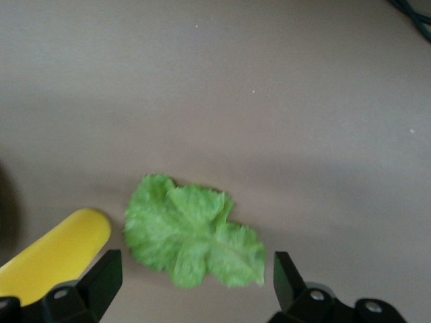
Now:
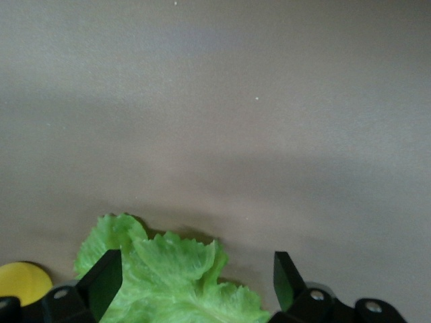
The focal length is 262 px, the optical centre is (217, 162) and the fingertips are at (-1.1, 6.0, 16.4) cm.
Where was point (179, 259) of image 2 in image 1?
[200, 203]
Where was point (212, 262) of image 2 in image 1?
[222, 206]
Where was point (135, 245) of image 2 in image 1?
[169, 194]
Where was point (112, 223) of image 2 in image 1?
[152, 180]
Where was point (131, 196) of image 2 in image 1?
[165, 163]
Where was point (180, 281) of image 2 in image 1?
[200, 220]
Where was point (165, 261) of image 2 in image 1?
[190, 204]
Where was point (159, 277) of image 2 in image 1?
[185, 217]
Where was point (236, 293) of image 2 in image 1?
[239, 230]
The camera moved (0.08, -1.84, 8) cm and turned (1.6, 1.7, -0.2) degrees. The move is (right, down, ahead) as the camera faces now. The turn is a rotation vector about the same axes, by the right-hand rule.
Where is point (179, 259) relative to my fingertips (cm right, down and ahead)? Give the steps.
In image 1: (200, 203)
Lens distortion: small
Corrected for the turn = (200, 203) rotated by (-1.6, -1.7, 0.2) degrees = (192, 211)
Parallax in y = 211 − 259 = -48 px
Pixels from centre = 211 − 162 = 49 px
Depth = (focal length × move down − pixels from centre × move ahead) / parallax = (262 × (-1.84) − 49 × 8) / (-48) = (-482.08 − 392) / (-48) = -874.08 / (-48) = 18.2 cm
Right of the camera = (x − centre x) × depth / focal length = (179 − 217) × 18.2 / 262 = -2.6 cm
Down from the camera = (y − centre y) × depth / focal length = (259 − 162) × 18.2 / 262 = 6.7 cm
Offset = (right, down, depth) − fingertips = (-2.6, 6.7, 18.2) − (-1.1, 6.0, 16.4) = (-1.5, 0.7, 1.8) cm
Between the fingers? no
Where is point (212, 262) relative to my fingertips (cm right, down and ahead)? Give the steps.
In image 1: (222, 206)
Lens distortion: small
Corrected for the turn = (222, 206) rotated by (-1.6, -1.7, 0.2) degrees = (214, 214)
Parallax in y = 214 − 262 = -48 px
Pixels from centre = 214 − 162 = 52 px
Depth = (focal length × move down − pixels from centre × move ahead) / parallax = (262 × (-1.84) − 52 × 8) / (-48) = (-482.08 − 416) / (-48) = -898.08 / (-48) = 18.7 cm
Right of the camera = (x − centre x) × depth / focal length = (212 − 217) × 18.7 / 262 = -0.4 cm
Down from the camera = (y − centre y) × depth / focal length = (262 − 162) × 18.7 / 262 = 7.1 cm
Offset = (right, down, depth) − fingertips = (-0.4, 7.1, 18.7) − (-1.1, 6.0, 16.4) = (0.7, 1.1, 2.3) cm
Between the fingers? no
